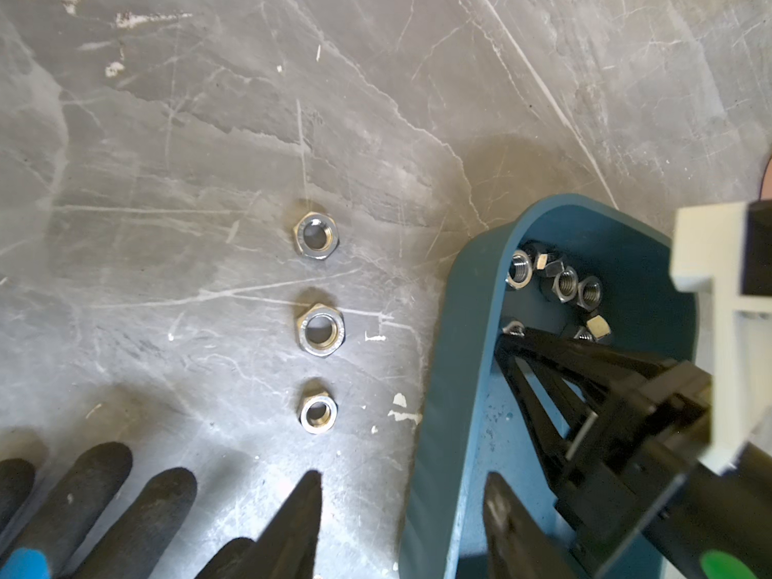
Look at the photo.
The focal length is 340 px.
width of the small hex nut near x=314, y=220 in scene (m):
0.022
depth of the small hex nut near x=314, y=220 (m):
0.173
